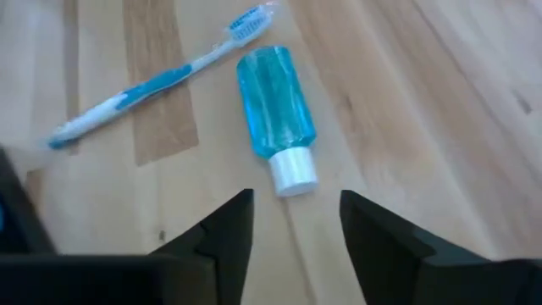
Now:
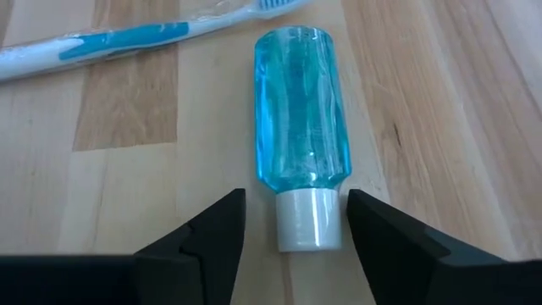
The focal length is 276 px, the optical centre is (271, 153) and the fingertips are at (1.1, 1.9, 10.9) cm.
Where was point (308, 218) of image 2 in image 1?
[290, 167]
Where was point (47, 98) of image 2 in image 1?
[113, 137]
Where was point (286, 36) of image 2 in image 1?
[255, 56]
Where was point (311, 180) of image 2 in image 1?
[288, 144]
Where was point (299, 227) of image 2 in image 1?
[285, 175]
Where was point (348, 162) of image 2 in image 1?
[312, 127]
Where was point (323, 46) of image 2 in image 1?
[283, 56]
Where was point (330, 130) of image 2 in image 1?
[298, 110]
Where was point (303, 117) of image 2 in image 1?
[276, 106]
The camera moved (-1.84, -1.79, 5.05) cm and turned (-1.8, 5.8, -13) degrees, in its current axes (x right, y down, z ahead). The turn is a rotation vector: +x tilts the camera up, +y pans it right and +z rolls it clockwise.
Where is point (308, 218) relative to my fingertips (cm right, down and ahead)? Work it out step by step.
Same point in image 1: (290, 167)
Lens distortion: small
Without the rotation = (290, 167) rotated by (1.8, -5.8, 13) degrees = (260, 159)
Parallax in y = 159 − 218 = -59 px
Pixels from centre = 159 − 153 = 6 px
Depth = (focal length × move down − pixels from centre × move ahead) / parallax = (276 × (-1.79) − 6 × 5.05) / (-59) = (-494.04 − 30.3) / (-59) = -524.34 / (-59) = 8.9 cm
Right of the camera = (x − centre x) × depth / focal length = (308 − 271) × 8.9 / 276 = 1.2 cm
Down from the camera = (y − centre y) × depth / focal length = (218 − 153) × 8.9 / 276 = 2.1 cm
Offset = (right, down, depth) − fingertips = (1.2, 2.1, 8.9) − (1.1, 1.9, 10.9) = (0.1, 0.2, -2.0) cm
If I closed now, would that point be between the fingertips? yes
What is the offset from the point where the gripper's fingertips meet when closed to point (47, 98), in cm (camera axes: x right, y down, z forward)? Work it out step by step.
Same point in image 1: (113, 137)
Lens distortion: small
Without the rotation = (113, 137) rotated by (1.8, -5.8, 13) degrees = (82, 86)
Parallax in x = 82 − 47 = 35 px
Pixels from centre = 82 − 271 = -189 px
Depth = (focal length × move right − pixels from centre × move ahead) / parallax = (276 × (-1.84) − (-189) × 5.05) / 35 = (-507.84 − (-954.45)) / 35 = 446.61 / 35 = 12.8 cm
Right of the camera ≈ -10.6 cm
Down from the camera ≈ -2.6 cm
Offset = (right, down, depth) − fingertips = (-10.6, -2.6, 12.8) − (1.1, 1.9, 10.9) = (-11.7, -4.5, 1.9) cm
If I closed now, would that point be between the fingertips? no
